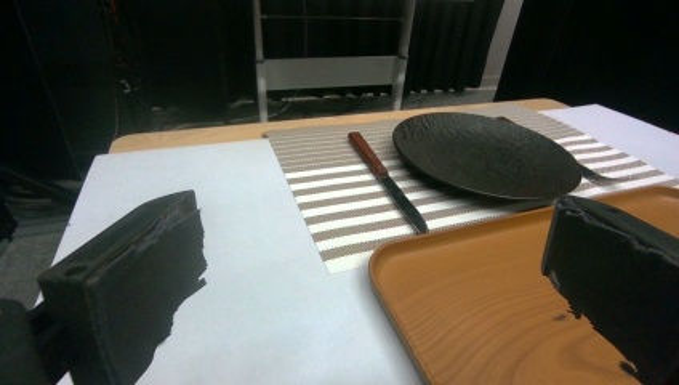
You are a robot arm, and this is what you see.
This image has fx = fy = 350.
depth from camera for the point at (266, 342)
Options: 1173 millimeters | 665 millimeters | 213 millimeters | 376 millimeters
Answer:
213 millimeters
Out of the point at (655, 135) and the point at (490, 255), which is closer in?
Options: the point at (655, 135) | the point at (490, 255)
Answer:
the point at (490, 255)
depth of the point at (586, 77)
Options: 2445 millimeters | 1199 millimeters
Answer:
1199 millimeters
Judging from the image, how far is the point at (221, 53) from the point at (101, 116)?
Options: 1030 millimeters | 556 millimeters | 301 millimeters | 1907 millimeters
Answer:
556 millimeters
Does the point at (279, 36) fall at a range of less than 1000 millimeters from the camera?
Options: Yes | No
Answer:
No
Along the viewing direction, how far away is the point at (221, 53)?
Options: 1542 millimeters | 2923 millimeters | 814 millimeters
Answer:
1542 millimeters
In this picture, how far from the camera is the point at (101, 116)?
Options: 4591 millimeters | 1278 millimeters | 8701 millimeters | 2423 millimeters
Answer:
1278 millimeters
